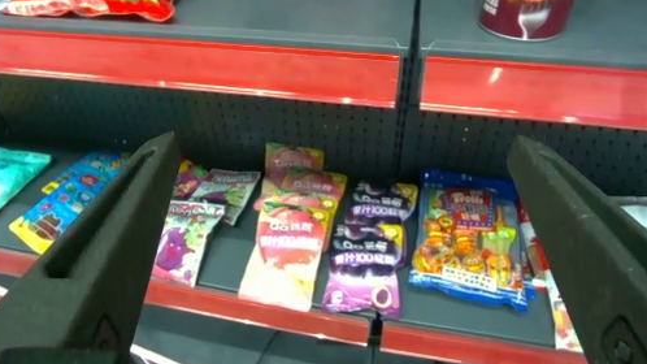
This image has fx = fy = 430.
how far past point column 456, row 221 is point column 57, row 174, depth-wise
169 mm.

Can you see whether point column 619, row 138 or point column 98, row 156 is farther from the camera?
Point column 98, row 156.

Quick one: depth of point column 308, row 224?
666 mm.

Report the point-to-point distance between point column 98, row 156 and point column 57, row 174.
92 mm.

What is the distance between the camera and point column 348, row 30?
337 mm.

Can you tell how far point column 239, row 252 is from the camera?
674 mm.

